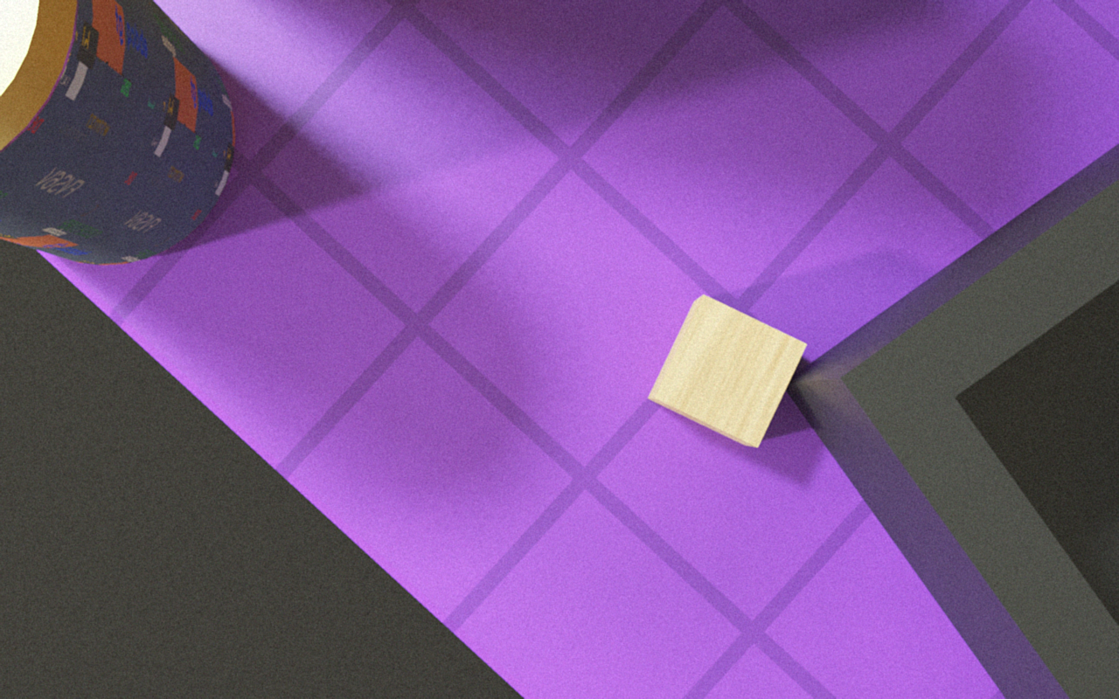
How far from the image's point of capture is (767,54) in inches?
14.81

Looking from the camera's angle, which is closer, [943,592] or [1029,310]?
[1029,310]

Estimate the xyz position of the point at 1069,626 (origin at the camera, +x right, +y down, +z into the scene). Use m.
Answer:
(0.085, 0.046, 0.298)

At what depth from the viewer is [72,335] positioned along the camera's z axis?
1.143m

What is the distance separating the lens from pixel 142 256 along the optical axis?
14.32 inches

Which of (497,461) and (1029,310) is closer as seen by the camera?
(1029,310)

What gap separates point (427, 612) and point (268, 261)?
788 millimetres

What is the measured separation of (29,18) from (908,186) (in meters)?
0.198

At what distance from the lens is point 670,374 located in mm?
351

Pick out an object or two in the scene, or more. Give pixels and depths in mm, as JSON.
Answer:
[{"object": "block", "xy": [726, 371], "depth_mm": 351}]

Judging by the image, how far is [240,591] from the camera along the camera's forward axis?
1.139m

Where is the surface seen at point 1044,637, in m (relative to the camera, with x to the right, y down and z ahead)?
(0.081, 0.048, 0.298)

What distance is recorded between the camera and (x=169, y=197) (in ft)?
1.094

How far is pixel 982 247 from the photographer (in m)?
0.357

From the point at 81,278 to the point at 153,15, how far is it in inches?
3.48

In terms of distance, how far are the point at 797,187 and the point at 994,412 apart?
6.2 centimetres

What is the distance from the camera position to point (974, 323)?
0.299 meters

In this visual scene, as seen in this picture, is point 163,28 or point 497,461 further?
point 497,461
